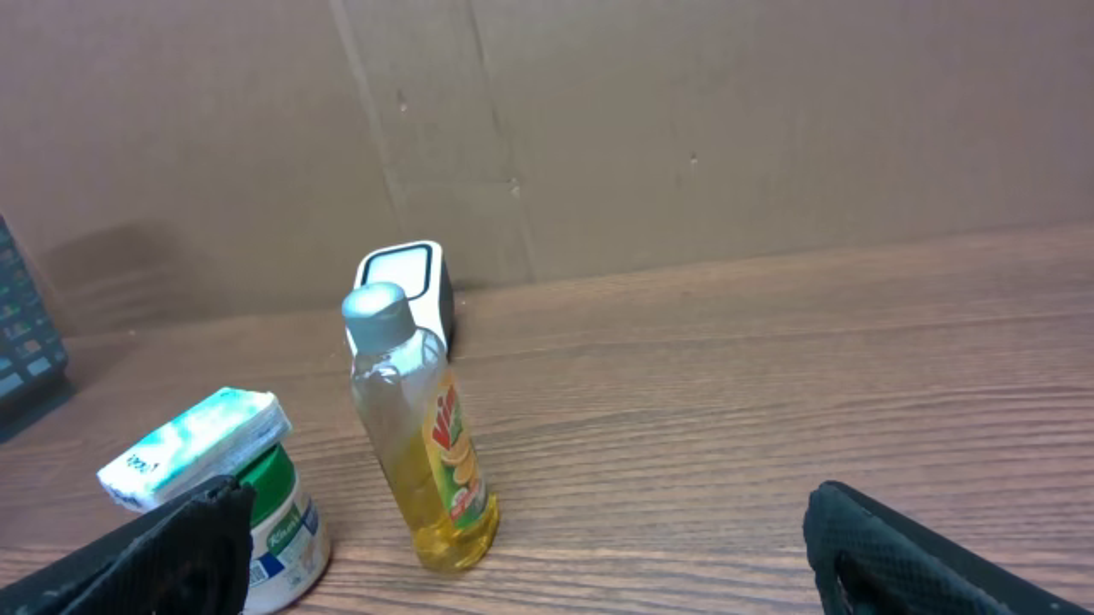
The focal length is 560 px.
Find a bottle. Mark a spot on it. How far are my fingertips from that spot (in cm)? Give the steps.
Where the fingertips would meet: pixel (540, 508), depth ≈ 9.5 cm
Bottle: pixel (400, 378), depth ≈ 26.1 cm
Forward = object depth − fingertip depth = 26.1 − 9.5 = 16.6 cm
Right of the fingertips ≈ -6.6 cm
Down from the fingertips ≈ 0.0 cm
Straight-line distance = √(forward² + right² + down²) = √(16.6² + (-6.6)² + 0.0²) = 17.9 cm
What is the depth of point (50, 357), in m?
0.61
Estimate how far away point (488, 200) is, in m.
0.62
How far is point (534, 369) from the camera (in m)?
0.48
